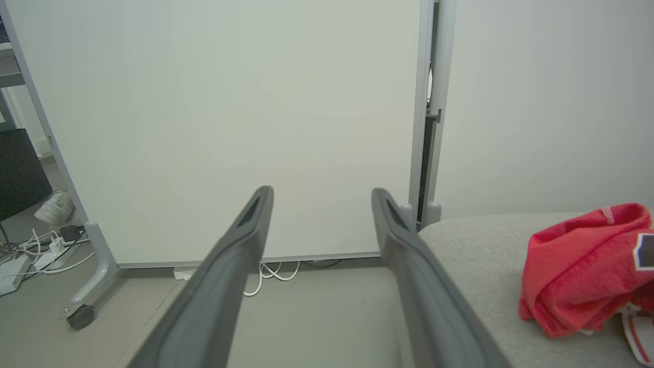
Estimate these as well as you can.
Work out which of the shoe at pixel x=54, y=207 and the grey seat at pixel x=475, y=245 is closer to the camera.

the grey seat

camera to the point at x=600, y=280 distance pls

18.5 cm

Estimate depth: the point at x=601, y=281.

18.4 cm

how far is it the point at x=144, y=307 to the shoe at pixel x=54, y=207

81.1 cm

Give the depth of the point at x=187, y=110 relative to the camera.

62.1 cm

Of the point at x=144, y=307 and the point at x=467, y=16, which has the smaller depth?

the point at x=467, y=16

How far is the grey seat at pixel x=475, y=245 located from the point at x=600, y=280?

18.3 cm

